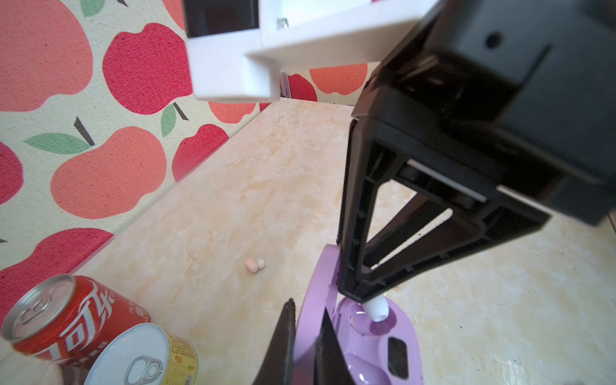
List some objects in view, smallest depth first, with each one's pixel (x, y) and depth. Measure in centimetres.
red soda can: [65, 319], 19.2 cm
yellow tin can: [144, 354], 20.8 cm
small pink object: [252, 265], 31.3 cm

